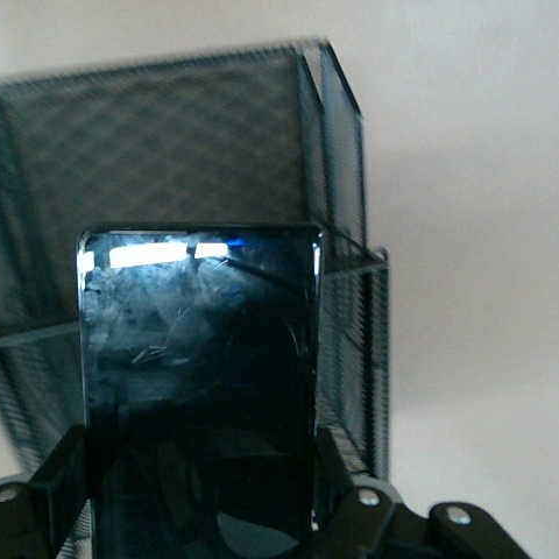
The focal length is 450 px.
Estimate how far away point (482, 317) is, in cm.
48.6
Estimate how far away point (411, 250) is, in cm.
44.5
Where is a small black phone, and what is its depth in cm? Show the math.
Location: (199, 313)
Endpoints: (85, 391), (313, 391)
Size in the image = 313 - 85 = 228 px
Physical size ≈ 7.0 cm
Distance = focal length × physical size / size in the image = 450 × 7.0 / 228 = 13.8 cm
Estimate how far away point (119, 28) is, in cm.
33.8
